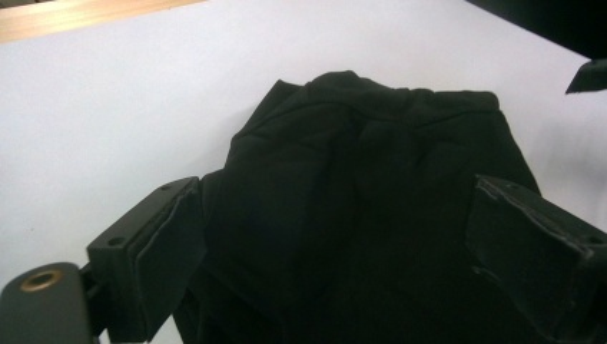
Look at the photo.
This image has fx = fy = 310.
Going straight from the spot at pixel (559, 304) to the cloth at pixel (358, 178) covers 128 millimetres.
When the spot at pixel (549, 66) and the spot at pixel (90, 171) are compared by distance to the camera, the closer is the spot at pixel (90, 171).
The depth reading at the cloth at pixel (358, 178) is 187 millimetres.
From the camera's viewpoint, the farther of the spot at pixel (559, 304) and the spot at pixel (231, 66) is the spot at pixel (231, 66).
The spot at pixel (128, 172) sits 194 millimetres from the camera.
